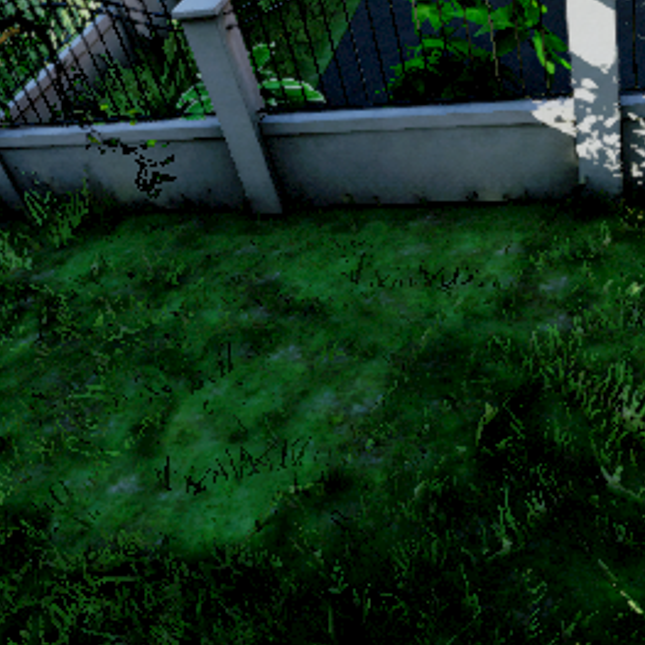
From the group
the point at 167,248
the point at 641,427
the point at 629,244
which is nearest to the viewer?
the point at 641,427

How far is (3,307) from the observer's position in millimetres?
7736

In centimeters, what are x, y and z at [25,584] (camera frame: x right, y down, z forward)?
(-198, 166, 581)

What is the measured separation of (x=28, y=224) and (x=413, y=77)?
4.75m

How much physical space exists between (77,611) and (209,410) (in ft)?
5.19

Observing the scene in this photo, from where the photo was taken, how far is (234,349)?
679cm

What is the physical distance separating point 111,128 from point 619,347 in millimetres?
5364

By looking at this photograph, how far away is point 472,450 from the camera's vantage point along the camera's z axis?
18.4 feet

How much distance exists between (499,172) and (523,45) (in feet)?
11.2

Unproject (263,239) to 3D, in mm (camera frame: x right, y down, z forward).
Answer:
(-579, -877, 7805)

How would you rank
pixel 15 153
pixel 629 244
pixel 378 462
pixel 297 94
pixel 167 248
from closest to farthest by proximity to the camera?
1. pixel 378 462
2. pixel 629 244
3. pixel 167 248
4. pixel 15 153
5. pixel 297 94

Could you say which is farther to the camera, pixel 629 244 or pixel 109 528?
pixel 629 244

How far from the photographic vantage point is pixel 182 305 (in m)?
7.26

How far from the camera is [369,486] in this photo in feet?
18.4

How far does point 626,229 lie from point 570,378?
1.71 m

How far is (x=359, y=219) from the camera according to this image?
25.1 ft

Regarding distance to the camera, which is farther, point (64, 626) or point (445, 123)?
point (445, 123)

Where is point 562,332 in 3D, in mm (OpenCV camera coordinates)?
(1821, 25, 6048)

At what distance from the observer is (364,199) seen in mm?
7803

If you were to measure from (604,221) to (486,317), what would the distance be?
131 cm

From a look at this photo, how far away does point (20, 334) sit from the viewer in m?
7.61

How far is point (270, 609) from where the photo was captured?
526 centimetres

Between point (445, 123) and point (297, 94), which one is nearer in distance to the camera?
point (445, 123)
